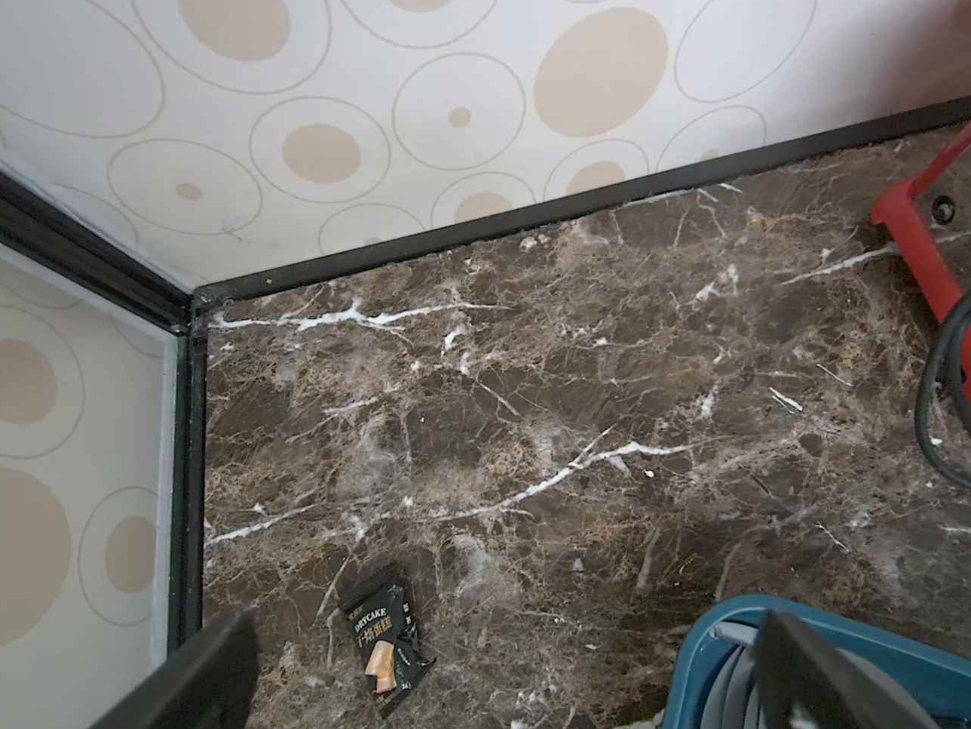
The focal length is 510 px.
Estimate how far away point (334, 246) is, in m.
0.495
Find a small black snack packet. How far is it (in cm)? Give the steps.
Pixel: (380, 613)
Edges: (359, 651), (417, 631)
Size in pixels = √((417 − 359)² + (651 − 631)²) = 61 px
Actual size ≈ 4.0 cm
Distance = focal length × actual size ÷ size in pixels = 510 × 4.0 ÷ 61 = 33.4 cm
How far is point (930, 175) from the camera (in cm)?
36.4
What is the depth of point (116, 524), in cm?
41.7
